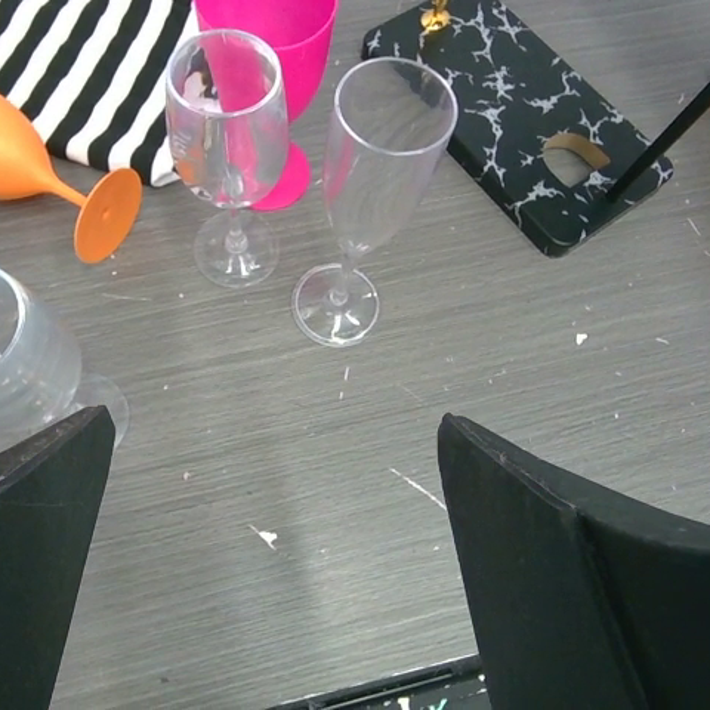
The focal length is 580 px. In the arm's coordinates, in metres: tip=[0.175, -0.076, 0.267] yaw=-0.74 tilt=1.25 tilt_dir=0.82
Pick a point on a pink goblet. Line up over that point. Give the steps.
Pink goblet: at (293, 28)
Going straight down, the gripper lands at: (266, 521)
Error right in the image ≈ 0.012 m
Error up in the image ≈ 0.288 m
Image right, in the arm's axes = (cos(yaw), sin(yaw)) = (cos(-0.74), sin(-0.74)) = (0.738, -0.674)
Image up, in the arm's axes = (-sin(yaw), cos(yaw)) = (0.674, 0.738)
Move = error right × image right + error up × image up = 0.012 × (0.738, -0.674) + 0.288 × (0.674, 0.738) = (0.203, 0.204) m
New position = tip + move = (0.175, -0.076) + (0.203, 0.204) = (0.378, 0.128) m
Length of the move = √(0.203² + 0.204²) = 0.288 m
Lined up before the move (within 0.02 m)? 0.288 ≥ 0.02, so no
